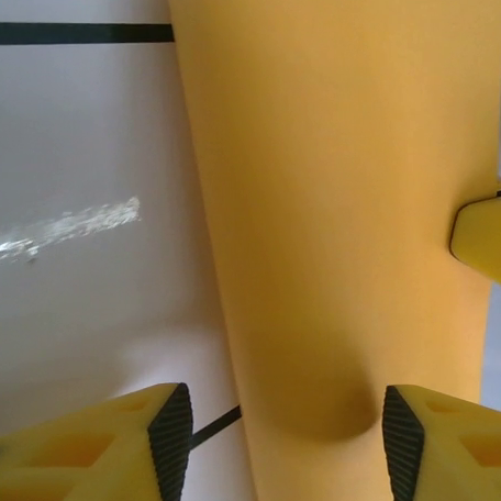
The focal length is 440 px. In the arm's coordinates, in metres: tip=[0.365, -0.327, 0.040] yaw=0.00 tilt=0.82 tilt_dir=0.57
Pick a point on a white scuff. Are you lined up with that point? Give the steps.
White scuff: pixel (23, 242)
Going straight down, the gripper lands at: (246, 384)
Error right in the picture ≈ -0.043 m
Error up in the picture ≈ 0.036 m
Picture right, in the arm's axes = (cos(yaw), sin(yaw)) = (cos(0.00), sin(0.00)) = (1.000, 0.000)
Picture up, in the arm's axes = (-sin(yaw), cos(yaw)) = (0.000, 1.000)
Move = error right · picture right + error up · picture up = -0.043 · (1.000, 0.000) + 0.036 · (0.000, 1.000) = (-0.043, 0.036) m
New position = tip + move = (0.365, -0.327) + (-0.043, 0.036) = (0.322, -0.291) m
Distance to move = √((-0.043)² + 0.036²) = 0.056 m
Lined up (within 0.02 m)? 0.056 ≥ 0.02, so no
